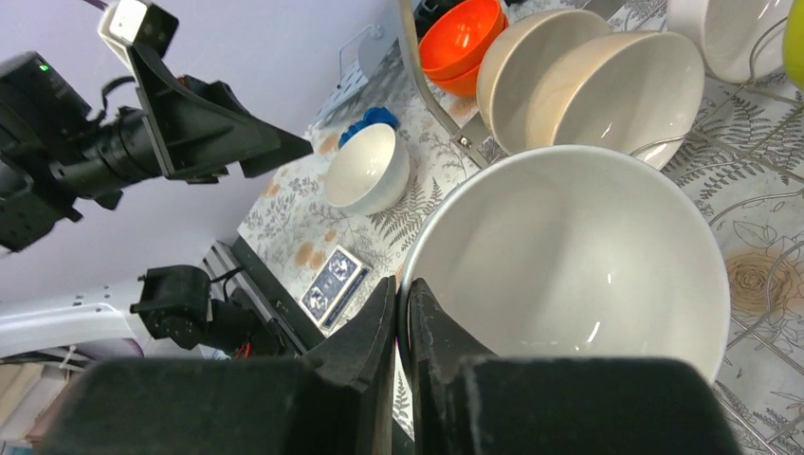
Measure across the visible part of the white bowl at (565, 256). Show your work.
Real size: about 10.9 cm
Edge pixels: (419, 235), (725, 273)
Apparent size = sqrt((725 - 419)^2 + (273 - 235)^2) = 308 px
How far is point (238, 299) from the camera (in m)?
0.64
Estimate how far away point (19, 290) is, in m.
0.66
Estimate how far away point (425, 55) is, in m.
0.50
